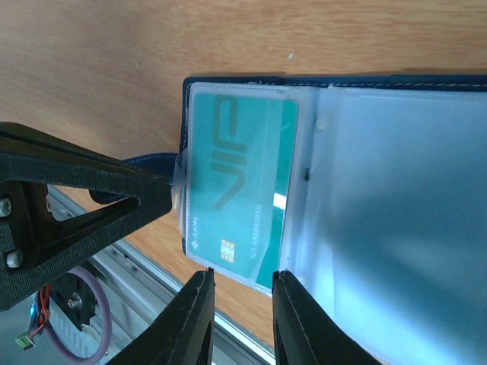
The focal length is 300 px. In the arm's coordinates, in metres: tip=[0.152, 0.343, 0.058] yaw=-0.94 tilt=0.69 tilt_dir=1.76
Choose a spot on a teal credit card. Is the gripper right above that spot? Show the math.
Teal credit card: pixel (240, 144)
Going straight down, the gripper lands at: (299, 247)
Gap right in the image ≈ -0.028 m
Gap up in the image ≈ 0.043 m
Image right, in the arm's axes = (cos(yaw), sin(yaw)) = (cos(-0.94), sin(-0.94)) = (0.590, -0.808)
Image up, in the arm's axes = (-sin(yaw), cos(yaw)) = (0.808, 0.590)
Move = gap right × image right + gap up × image up = -0.028 × (0.590, -0.808) + 0.043 × (0.808, 0.590) = (0.018, 0.048) m
Goal = tip + move = (0.152, 0.343) + (0.018, 0.048) = (0.170, 0.391) m
Distance to move = √(0.018² + 0.048²) = 0.051 m
Lined up (within 0.02 m)? 0.051 ≥ 0.02, so no
